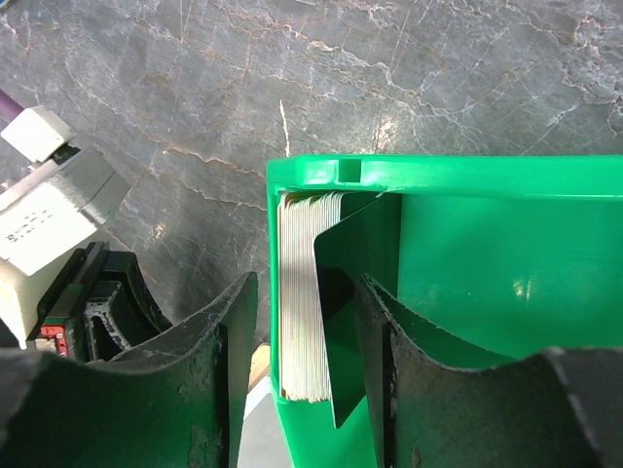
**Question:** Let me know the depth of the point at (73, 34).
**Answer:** ~25.6 centimeters

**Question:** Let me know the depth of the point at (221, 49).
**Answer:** ~21.1 centimeters

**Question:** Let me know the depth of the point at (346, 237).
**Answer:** ~12.4 centimeters

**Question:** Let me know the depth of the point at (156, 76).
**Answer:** ~23.3 centimeters

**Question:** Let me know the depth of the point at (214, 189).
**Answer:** ~22.9 centimeters

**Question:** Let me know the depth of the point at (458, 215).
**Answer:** ~16.8 centimeters

